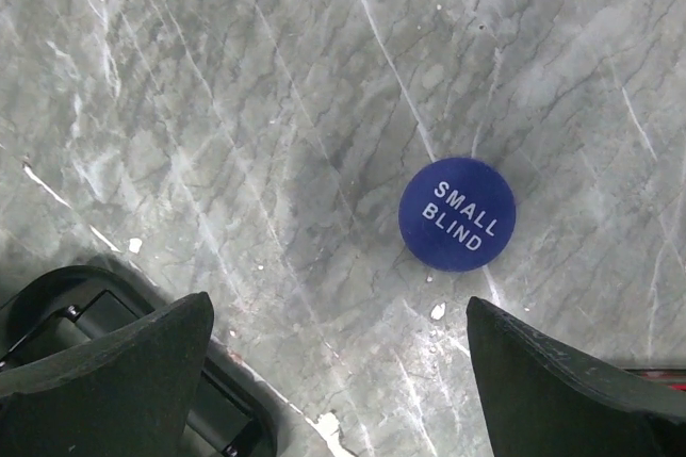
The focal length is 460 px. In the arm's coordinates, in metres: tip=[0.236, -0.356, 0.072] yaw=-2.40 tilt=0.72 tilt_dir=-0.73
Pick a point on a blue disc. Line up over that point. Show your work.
Blue disc: pixel (458, 211)
Going straight down, the gripper lands at: (353, 269)
Gap right in the picture ≈ 0.044 m
Gap up in the picture ≈ 0.027 m
Picture right, in the arm's axes = (cos(yaw), sin(yaw)) = (cos(-2.40), sin(-2.40)) = (-0.737, -0.675)
Picture up, in the arm's axes = (-sin(yaw), cos(yaw)) = (0.675, -0.737)
Move = gap right * picture right + gap up * picture up = 0.044 * (-0.737, -0.675) + 0.027 * (0.675, -0.737) = (-0.014, -0.050) m
New position = tip + move = (0.236, -0.356) + (-0.014, -0.050) = (0.222, -0.406) m
Distance to move = sqrt((-0.014)^2 + (-0.050)^2) = 0.052 m
Lined up before moving (within 0.02 m)? 0.052 >= 0.02, so no
